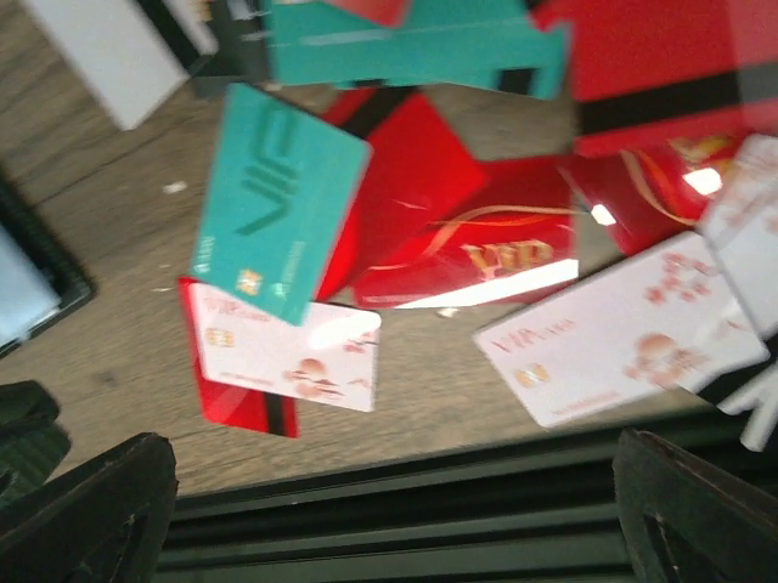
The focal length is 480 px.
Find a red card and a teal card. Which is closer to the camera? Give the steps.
Red card: at (231, 406), depth ≈ 24.1 cm
Teal card: at (287, 170), depth ≈ 17.6 cm
Depths: 17.6 < 24.1
Answer: teal card
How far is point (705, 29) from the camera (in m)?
0.13
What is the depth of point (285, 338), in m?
0.21
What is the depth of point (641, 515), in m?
0.09
